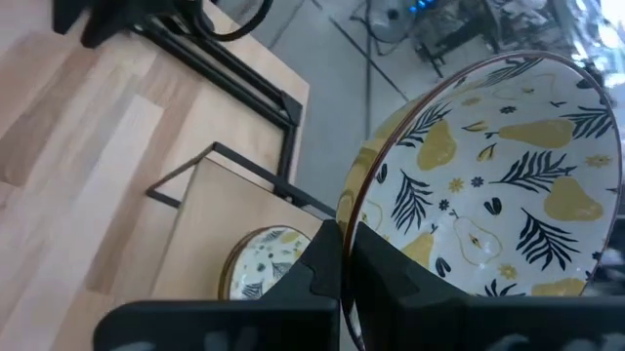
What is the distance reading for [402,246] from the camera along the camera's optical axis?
0.15 m

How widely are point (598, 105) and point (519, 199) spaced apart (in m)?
0.05

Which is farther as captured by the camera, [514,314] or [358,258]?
[358,258]

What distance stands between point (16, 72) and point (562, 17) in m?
3.74

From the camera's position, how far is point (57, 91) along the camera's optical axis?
0.39 metres

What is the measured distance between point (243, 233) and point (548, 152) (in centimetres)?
28.5

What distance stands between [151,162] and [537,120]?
0.45m

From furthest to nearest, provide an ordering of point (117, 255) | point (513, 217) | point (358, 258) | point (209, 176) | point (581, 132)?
point (117, 255) → point (209, 176) → point (513, 217) → point (581, 132) → point (358, 258)

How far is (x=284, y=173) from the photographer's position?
0.63m

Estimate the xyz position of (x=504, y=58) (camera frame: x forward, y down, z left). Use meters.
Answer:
(0.112, -0.042, -0.068)

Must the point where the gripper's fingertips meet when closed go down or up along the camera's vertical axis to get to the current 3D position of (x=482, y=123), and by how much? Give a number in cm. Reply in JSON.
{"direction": "up", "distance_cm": 4.4}

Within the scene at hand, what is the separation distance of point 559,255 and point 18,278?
44.8 centimetres

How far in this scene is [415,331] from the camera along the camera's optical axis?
5.1cm

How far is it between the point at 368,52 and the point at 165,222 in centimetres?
286.1

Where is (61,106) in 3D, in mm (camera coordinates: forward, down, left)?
(388, -87, 312)

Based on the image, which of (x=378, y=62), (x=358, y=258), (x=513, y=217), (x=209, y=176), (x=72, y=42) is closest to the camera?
(x=358, y=258)

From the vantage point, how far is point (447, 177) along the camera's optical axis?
15.8cm

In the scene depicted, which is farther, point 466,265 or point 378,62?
point 378,62

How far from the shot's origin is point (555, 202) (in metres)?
0.15

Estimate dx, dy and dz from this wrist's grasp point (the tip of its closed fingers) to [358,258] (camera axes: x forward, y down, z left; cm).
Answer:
(-2.5, 0.3, -0.1)

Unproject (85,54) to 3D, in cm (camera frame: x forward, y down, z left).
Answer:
(42.9, -16.8, 31.1)

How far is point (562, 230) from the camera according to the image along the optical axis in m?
0.15

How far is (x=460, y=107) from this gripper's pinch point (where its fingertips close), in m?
0.08

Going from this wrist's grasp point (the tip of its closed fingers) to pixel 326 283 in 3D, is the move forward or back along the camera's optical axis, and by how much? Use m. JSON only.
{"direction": "back", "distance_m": 0.045}

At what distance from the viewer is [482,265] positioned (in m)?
0.16

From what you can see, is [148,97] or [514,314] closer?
[514,314]

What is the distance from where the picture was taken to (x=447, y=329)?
0.135 ft
